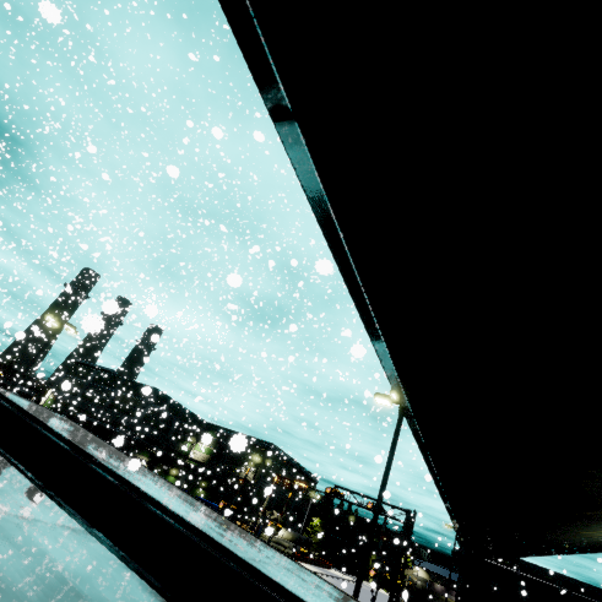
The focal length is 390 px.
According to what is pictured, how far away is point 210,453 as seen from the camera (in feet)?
246

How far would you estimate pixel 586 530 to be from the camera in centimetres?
801

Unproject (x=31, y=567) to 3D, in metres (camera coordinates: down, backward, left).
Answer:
(1.19, -1.83, 1.21)

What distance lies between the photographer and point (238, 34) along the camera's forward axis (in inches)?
47.5

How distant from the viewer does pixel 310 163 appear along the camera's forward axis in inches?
59.9

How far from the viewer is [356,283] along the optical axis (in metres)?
2.08

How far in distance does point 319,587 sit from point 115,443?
15.0 feet

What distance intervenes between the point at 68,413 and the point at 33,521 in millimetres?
81943

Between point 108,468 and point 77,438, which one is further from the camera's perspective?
point 77,438

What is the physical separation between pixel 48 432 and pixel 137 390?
67.8m

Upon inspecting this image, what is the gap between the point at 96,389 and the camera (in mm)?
73155

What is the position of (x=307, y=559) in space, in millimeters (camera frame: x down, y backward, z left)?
(43483, -66822, -1175)

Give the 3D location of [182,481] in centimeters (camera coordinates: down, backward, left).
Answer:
(2891, -6442, 1901)

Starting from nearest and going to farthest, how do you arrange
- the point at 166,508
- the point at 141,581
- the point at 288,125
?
the point at 288,125
the point at 141,581
the point at 166,508

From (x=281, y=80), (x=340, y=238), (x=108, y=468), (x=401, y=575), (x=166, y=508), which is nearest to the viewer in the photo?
(x=281, y=80)

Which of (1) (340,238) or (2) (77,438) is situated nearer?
(1) (340,238)

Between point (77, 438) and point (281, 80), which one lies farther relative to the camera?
point (77, 438)

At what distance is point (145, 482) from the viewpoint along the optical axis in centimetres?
656

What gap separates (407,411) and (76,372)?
287 ft

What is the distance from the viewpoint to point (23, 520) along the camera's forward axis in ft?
7.59

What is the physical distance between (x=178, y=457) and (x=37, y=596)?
258 ft

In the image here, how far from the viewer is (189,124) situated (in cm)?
709

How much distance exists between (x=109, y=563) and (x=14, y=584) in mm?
832
